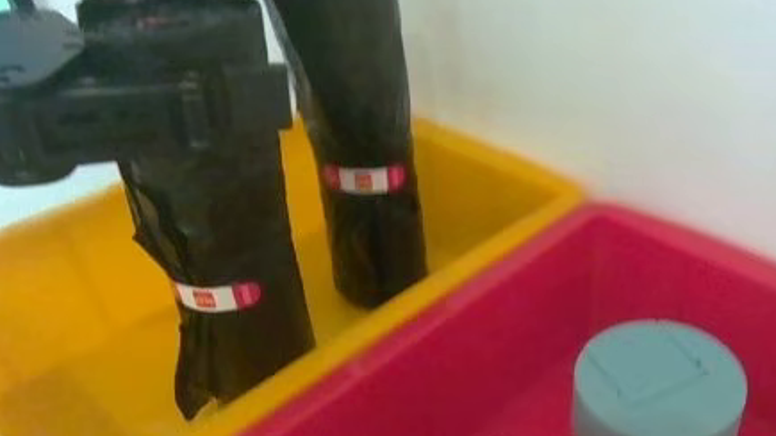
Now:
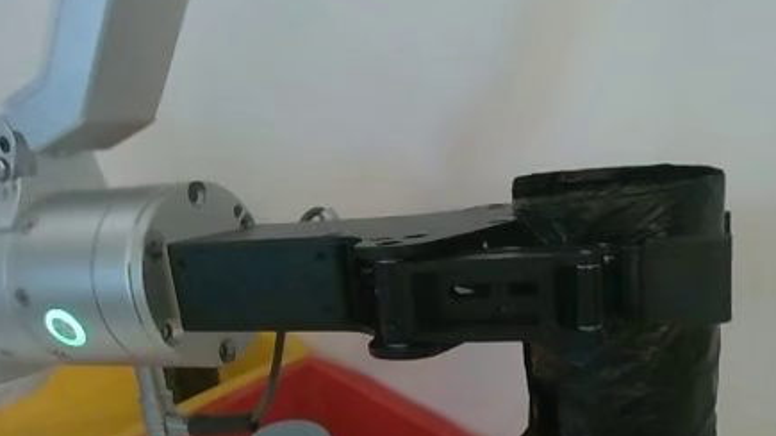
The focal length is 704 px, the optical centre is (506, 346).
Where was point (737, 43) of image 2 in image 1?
out of view
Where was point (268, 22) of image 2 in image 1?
out of view
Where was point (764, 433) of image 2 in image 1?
out of view
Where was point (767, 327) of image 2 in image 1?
out of view
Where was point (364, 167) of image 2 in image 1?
out of view
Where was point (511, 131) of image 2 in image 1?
out of view
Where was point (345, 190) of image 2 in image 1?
out of view
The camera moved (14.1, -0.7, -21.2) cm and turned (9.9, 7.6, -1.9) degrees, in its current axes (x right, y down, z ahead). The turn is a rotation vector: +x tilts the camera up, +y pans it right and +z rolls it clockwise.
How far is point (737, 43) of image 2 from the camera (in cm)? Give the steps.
In image 1: out of view, so can't triangulate
Depth by eye ≈ 27.6 cm
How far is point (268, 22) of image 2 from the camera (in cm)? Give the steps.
In image 1: out of view, so can't triangulate
Depth by eye ≈ 45.4 cm
